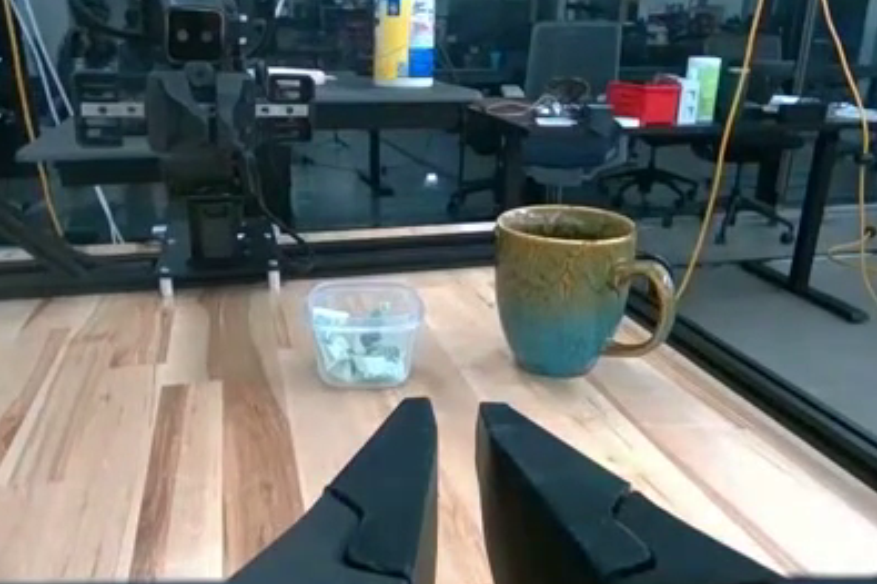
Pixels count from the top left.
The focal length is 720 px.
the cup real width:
0.122 m.
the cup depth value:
0.494 m.
